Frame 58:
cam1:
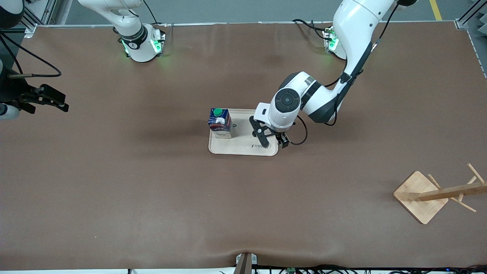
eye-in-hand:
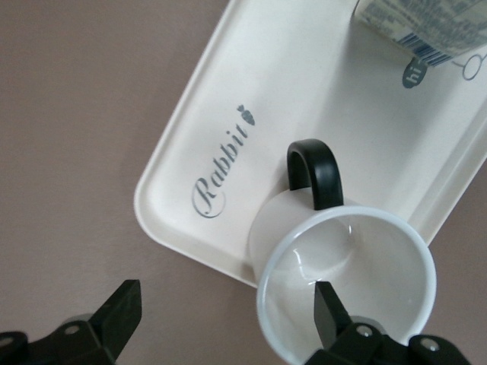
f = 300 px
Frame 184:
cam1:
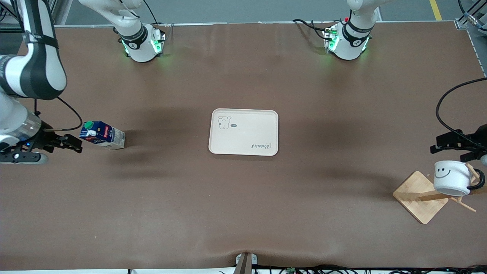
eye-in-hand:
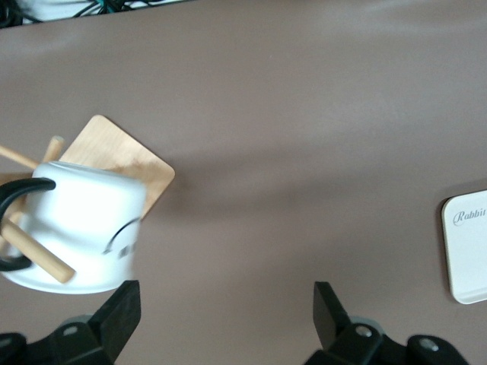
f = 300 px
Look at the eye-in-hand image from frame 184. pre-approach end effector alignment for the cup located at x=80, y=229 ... left: 11.3 centimeters and up: 2.5 centimeters
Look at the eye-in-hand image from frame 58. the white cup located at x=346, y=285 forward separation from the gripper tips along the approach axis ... 6.3 centimeters
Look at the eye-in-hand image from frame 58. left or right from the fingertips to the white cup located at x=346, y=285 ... right
